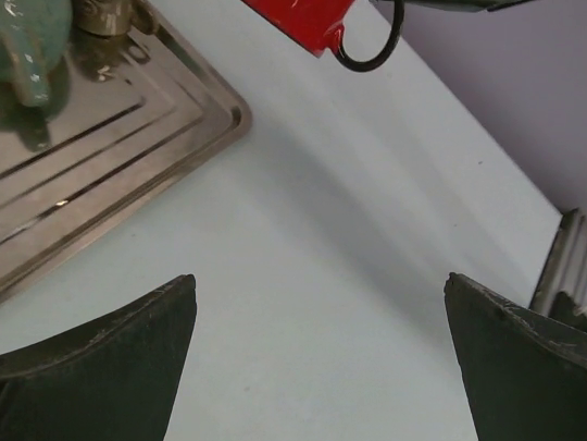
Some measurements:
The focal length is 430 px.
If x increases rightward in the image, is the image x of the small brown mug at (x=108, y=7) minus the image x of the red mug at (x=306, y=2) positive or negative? negative
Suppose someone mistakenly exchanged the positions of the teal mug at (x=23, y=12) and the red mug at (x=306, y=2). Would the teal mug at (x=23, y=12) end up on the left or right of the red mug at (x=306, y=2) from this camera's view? right
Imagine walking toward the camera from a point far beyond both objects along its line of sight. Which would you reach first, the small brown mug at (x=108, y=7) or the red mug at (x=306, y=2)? the small brown mug
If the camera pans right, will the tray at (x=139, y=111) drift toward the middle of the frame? no
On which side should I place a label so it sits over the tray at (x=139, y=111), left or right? left
